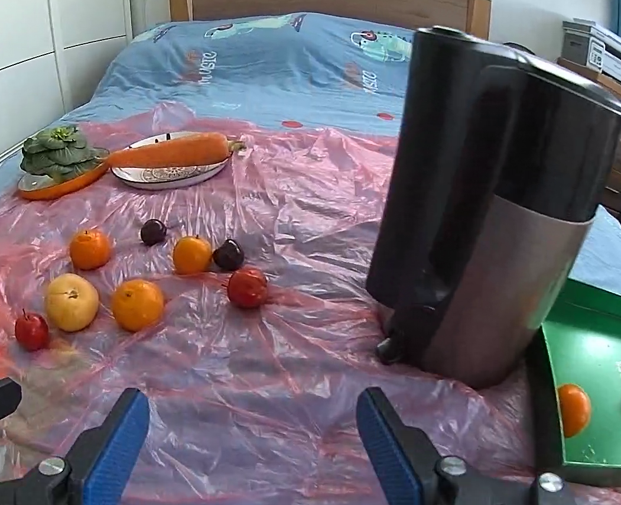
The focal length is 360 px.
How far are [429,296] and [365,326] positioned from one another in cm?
9.8

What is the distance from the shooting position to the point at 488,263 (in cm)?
20.3

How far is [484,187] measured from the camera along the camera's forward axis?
18.1 cm

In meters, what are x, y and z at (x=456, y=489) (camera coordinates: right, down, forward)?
(0.035, 0.050, 0.064)

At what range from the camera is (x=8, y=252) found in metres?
0.317

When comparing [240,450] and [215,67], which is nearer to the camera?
[240,450]

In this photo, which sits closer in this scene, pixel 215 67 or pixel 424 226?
pixel 424 226

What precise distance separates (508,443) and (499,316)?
3.79 inches

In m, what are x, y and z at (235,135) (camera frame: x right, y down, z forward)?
(-0.122, -0.202, 0.590)

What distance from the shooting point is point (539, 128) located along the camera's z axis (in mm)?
152

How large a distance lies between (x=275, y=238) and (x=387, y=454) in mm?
292

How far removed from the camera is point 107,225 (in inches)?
15.10

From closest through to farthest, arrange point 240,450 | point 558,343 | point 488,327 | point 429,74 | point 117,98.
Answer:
point 429,74 < point 240,450 < point 488,327 < point 558,343 < point 117,98

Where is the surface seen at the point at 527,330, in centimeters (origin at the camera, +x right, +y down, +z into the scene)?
(16.5, 5.1, 23.2)

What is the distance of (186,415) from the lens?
213 millimetres

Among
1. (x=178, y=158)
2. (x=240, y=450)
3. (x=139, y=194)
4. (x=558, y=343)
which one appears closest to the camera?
(x=240, y=450)

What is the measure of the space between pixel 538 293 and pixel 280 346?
0.192 meters

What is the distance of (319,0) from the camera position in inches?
55.88

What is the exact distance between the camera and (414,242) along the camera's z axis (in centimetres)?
17.1

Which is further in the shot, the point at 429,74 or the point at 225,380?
the point at 225,380

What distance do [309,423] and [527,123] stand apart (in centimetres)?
22.1

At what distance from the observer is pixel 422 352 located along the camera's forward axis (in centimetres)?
25.8

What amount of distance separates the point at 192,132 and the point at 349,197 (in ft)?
1.087
